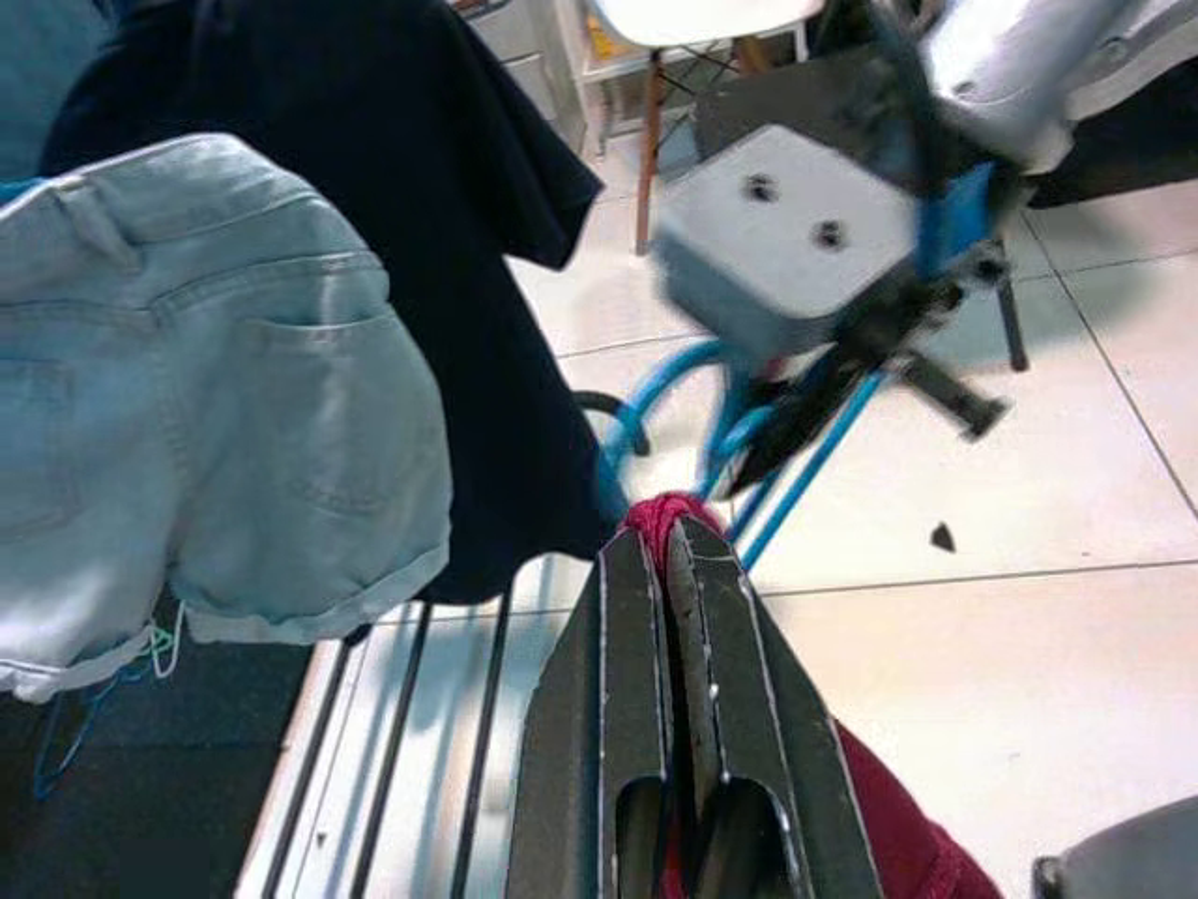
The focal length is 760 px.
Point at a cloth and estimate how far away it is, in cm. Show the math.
Location: (221, 422)
Edges: (225, 135), (225, 639)
Apparent size = 639 - 135 = 504 px
Real size ≈ 29.6 cm
Distance = focal length · real size / apparent size = 760 · 29.6 / 504 = 44.6 cm
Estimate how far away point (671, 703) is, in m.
0.07
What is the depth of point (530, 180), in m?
0.66
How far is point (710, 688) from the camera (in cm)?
7.1
